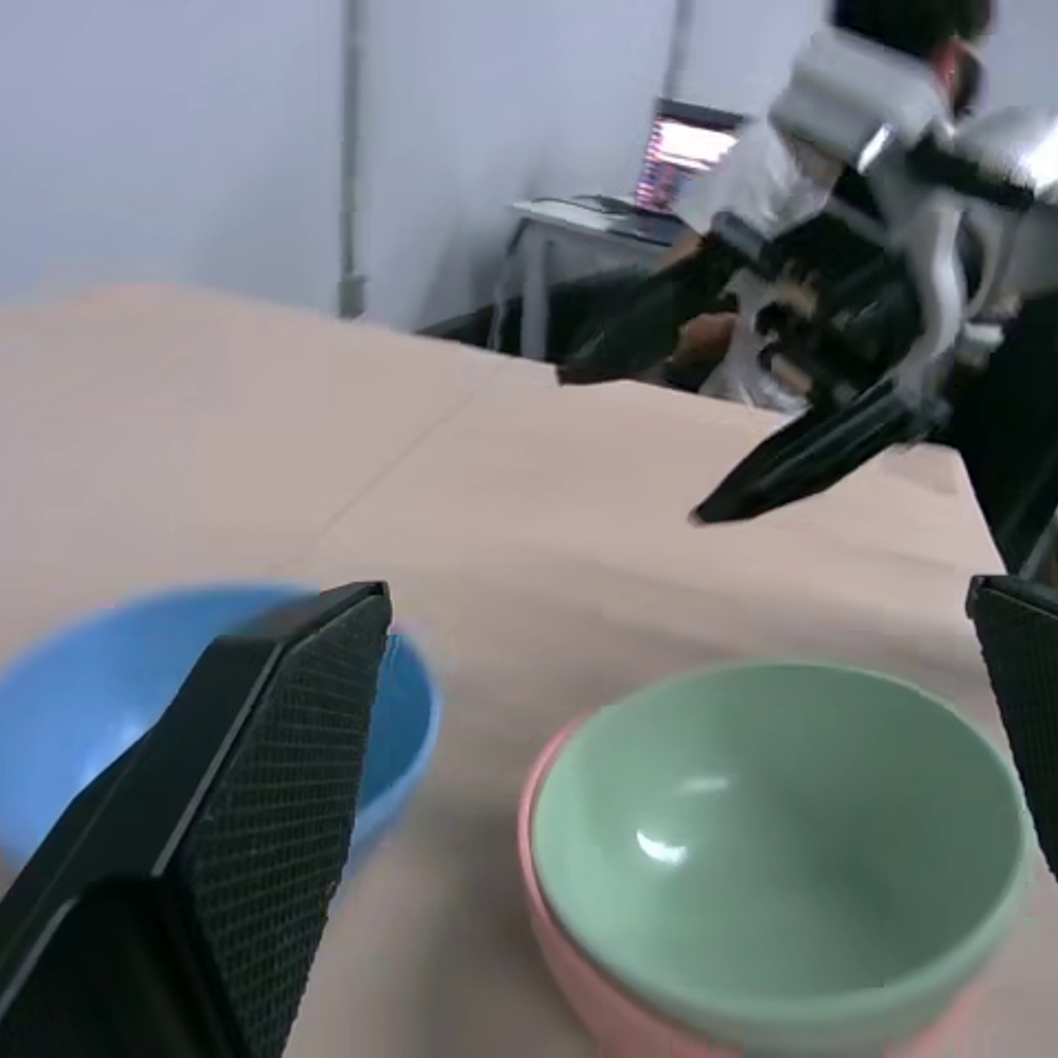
The way the green bowl at 785,847 must go, vertically in the frame, to land at the blue bowl at 100,682 is up.
The side of the image the blue bowl at 100,682 must move toward to reach the green bowl at 785,847 is the right.
